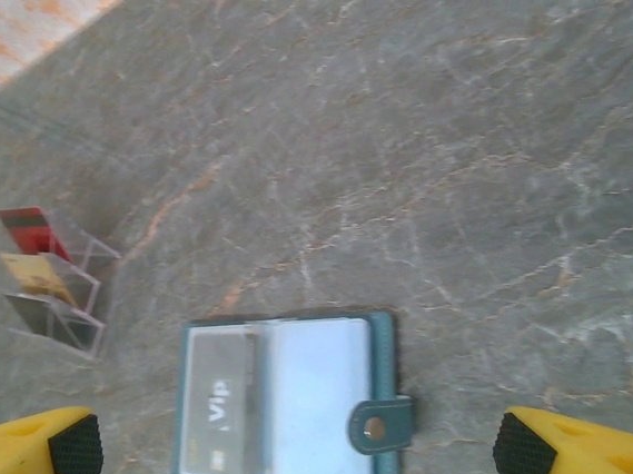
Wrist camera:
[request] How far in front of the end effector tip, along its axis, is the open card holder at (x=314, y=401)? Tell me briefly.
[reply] About 0.110 m.
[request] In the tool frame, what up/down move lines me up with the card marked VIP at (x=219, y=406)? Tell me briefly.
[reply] Move the gripper 0.126 m down.
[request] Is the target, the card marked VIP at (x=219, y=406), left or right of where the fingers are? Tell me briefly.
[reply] Left, no doubt.
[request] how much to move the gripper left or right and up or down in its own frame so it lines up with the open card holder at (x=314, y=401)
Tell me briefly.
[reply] Shift 0.009 m right and 0.097 m down.
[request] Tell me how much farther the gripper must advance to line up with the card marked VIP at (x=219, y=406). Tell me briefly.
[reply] About 0.135 m.
